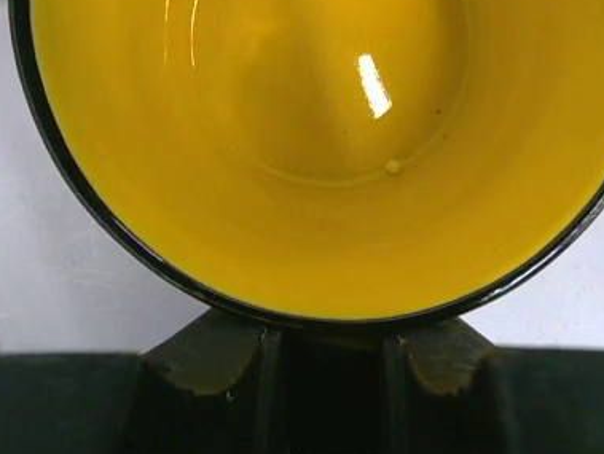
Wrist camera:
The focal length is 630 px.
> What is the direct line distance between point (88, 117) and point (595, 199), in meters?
They're about 0.074 meters apart.
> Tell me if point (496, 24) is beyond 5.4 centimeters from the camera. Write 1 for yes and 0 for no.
1
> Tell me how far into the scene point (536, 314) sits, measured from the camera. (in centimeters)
Maybe 19.4 centimeters.
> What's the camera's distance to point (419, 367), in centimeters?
Roughly 7.7 centimeters from the viewpoint.
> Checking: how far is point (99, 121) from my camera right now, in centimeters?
Approximately 9.6 centimeters.
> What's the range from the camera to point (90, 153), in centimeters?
Roughly 9.0 centimeters.
